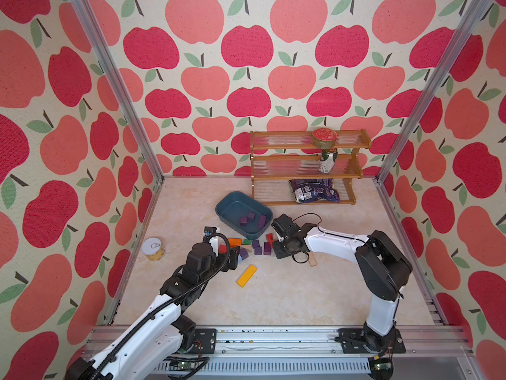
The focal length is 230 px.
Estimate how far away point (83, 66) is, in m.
0.735
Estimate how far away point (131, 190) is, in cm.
102.1
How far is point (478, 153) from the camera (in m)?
0.712
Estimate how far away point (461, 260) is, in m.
0.771
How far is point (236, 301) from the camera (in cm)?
83.8
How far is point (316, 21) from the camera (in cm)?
77.2
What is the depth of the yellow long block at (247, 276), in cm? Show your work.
Actual size: about 9.1 cm
Edges: (239, 285), (255, 266)
Size in the image = sqrt((255 - 239)^2 + (285 - 266)^2) = 25 px
Depth = focal length * actual size / size in the image = 230 * 9.1 / 25 = 83.7 cm
